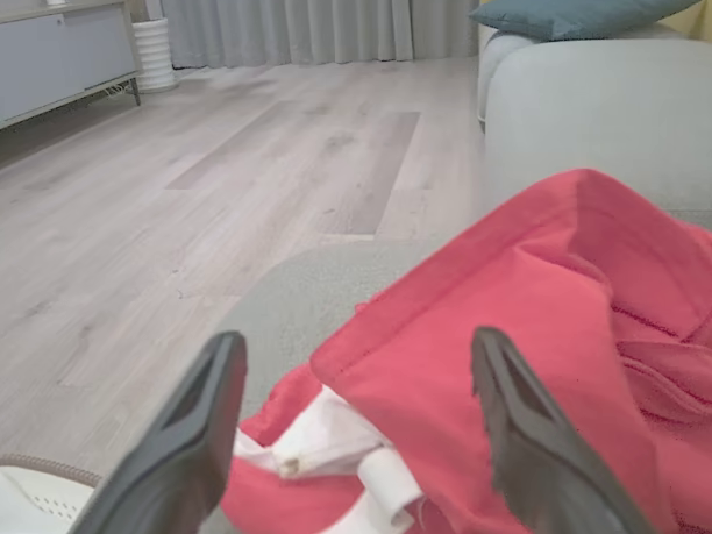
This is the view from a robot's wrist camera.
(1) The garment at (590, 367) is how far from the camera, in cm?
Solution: 17.0
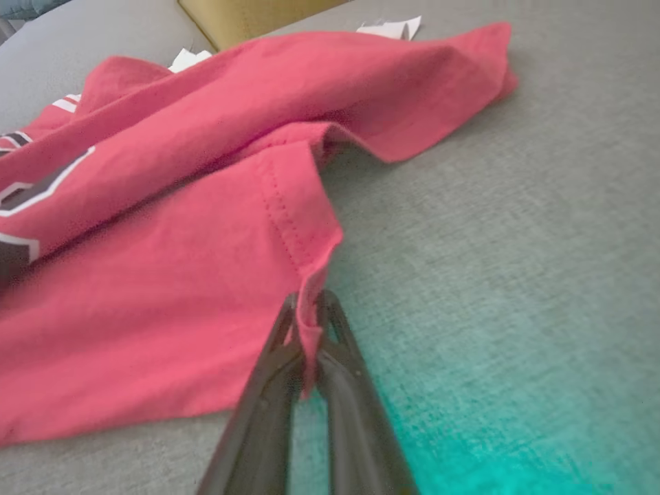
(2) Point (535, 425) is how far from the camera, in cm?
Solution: 7.7
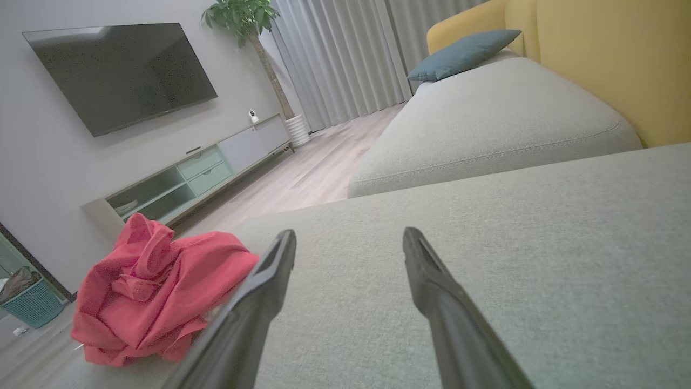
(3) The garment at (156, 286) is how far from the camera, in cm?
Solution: 26.9
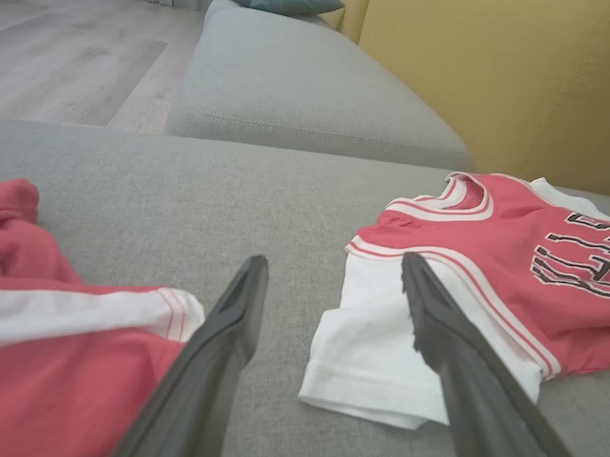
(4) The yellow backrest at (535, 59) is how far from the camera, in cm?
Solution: 55.9
